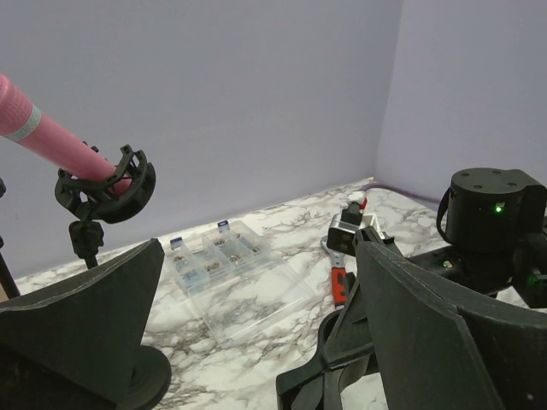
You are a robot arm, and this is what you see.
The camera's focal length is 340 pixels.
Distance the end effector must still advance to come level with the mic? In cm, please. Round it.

15

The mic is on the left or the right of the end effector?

left

